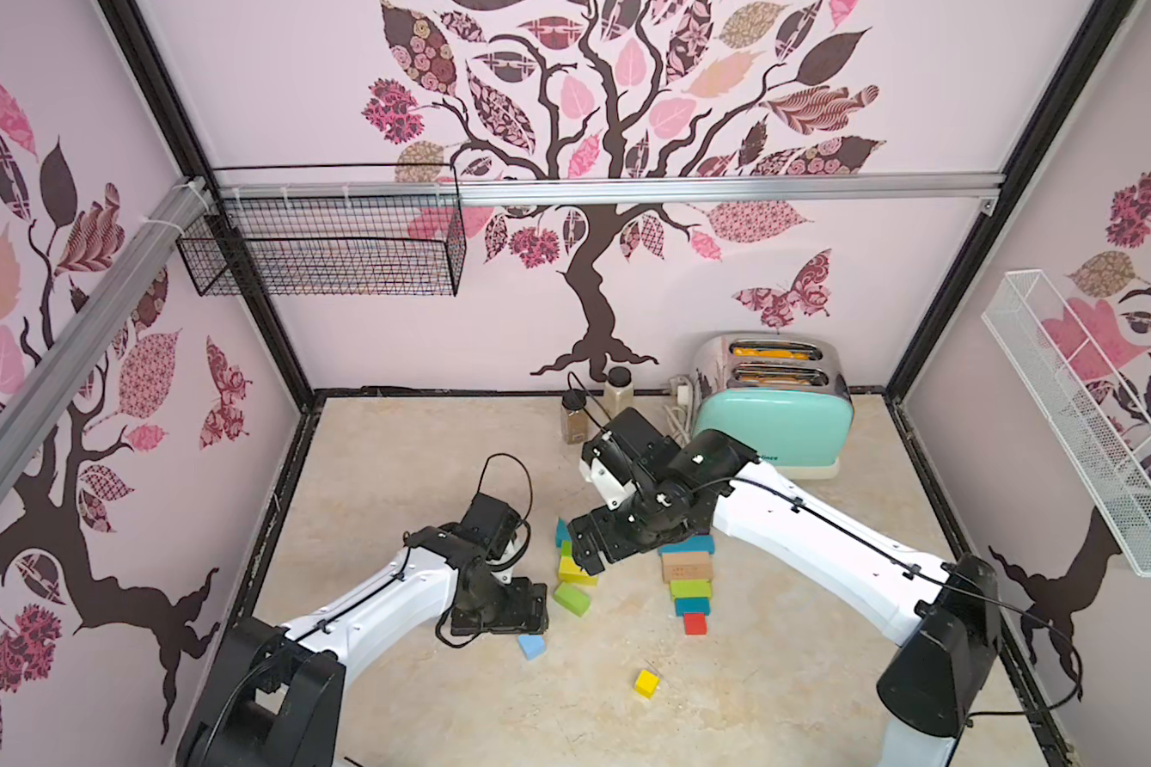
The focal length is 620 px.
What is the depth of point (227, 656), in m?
0.45
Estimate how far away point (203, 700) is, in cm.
45.5
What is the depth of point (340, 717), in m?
0.47
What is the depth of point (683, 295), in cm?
112.4
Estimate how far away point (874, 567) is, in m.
0.49
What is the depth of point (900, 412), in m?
1.27
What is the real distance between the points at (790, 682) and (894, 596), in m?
0.46
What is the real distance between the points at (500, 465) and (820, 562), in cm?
71.1
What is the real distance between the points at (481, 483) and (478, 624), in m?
0.18
